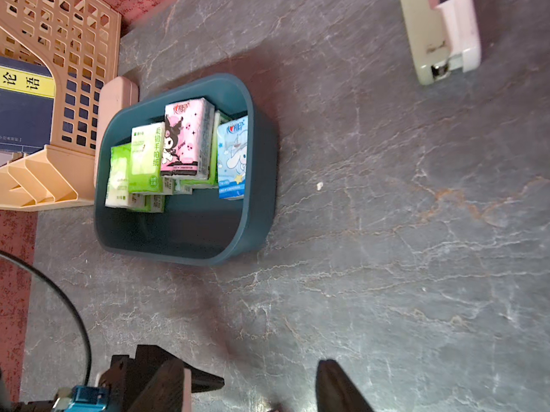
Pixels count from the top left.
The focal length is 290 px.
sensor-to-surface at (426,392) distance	21.5 cm
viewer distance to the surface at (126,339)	38.7 cm
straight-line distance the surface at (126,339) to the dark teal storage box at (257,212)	29.8 cm
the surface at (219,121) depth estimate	30.8 cm
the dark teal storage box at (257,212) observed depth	24.8 cm
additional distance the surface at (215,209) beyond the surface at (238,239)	9.8 cm
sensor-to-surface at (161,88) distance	41.0 cm
